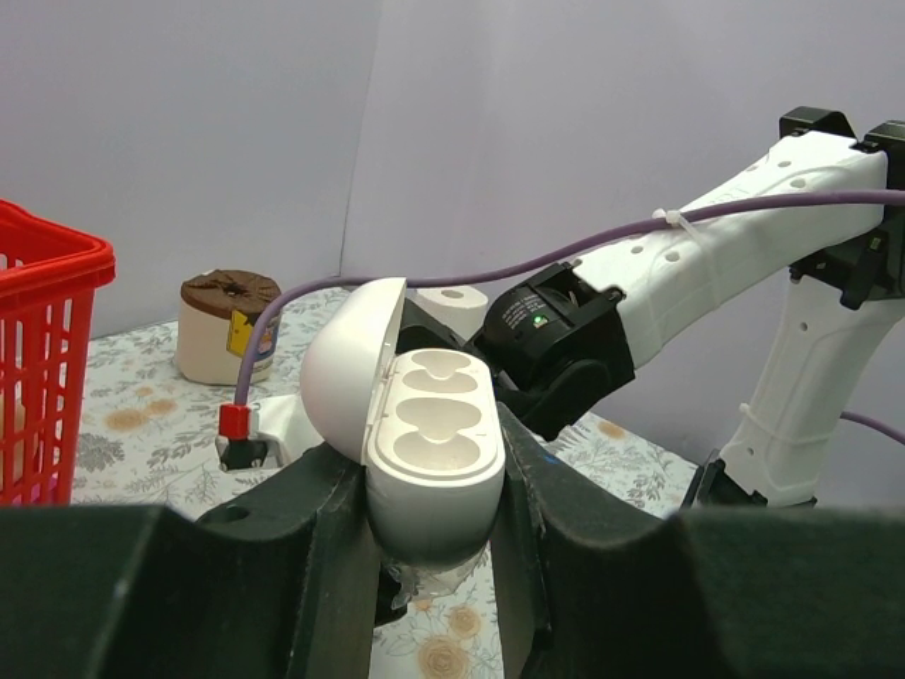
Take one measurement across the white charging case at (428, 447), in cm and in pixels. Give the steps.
Physical size ~ 5.2 cm
Edge pixels: (346, 301), (483, 545)
Size in pixels = sqrt((483 - 346)**2 + (545 - 301)**2) = 280 px
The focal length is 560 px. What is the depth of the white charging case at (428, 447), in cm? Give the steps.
Distance = focal length * physical size / size in pixels = 560 * 5.2 / 280 = 10.4 cm
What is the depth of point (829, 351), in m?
0.399
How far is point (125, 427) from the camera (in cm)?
58.1
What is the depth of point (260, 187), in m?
0.877
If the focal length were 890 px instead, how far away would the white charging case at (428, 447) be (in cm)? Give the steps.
Distance = focal length * physical size / size in pixels = 890 * 5.2 / 280 = 16.5 cm
